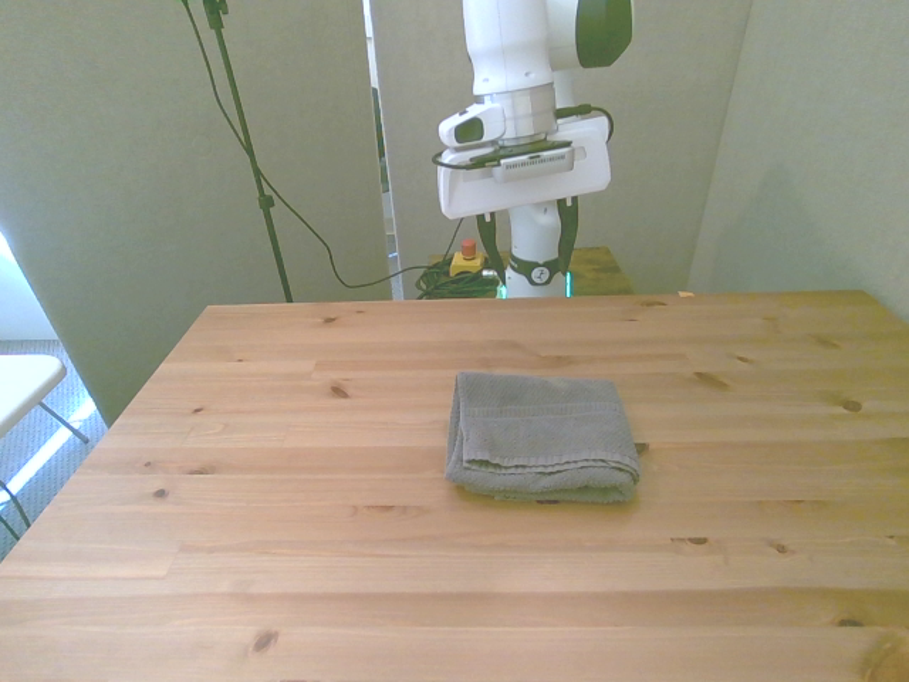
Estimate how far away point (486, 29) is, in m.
0.54
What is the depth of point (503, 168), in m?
0.62
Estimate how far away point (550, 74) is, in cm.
57.2
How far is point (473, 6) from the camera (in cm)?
53.8
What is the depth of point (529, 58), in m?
0.55
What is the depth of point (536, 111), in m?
0.57
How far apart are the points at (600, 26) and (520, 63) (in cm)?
10.9
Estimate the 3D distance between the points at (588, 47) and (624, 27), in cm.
4.0
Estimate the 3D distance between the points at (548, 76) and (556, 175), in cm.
10.4
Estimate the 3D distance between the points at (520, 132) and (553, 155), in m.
0.06
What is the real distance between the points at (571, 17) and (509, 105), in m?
0.12
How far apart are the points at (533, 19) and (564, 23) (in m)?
0.08
